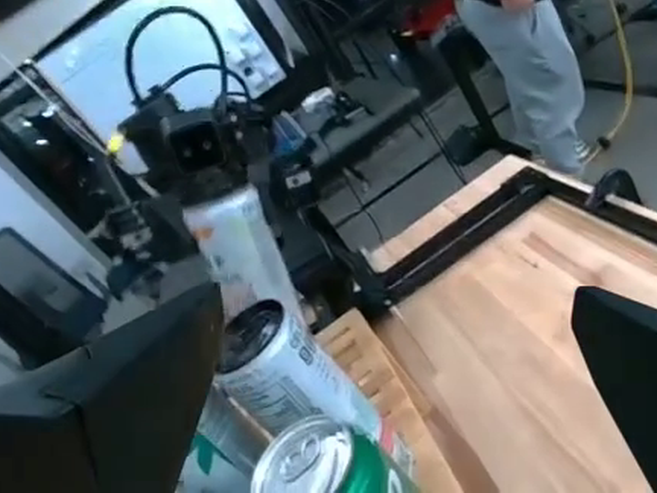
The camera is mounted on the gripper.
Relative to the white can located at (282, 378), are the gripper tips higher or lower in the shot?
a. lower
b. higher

b

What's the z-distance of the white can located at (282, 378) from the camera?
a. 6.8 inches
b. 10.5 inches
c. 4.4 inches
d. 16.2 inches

b

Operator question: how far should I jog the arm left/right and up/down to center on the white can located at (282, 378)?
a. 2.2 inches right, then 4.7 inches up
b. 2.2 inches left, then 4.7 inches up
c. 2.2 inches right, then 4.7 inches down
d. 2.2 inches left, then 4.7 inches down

d

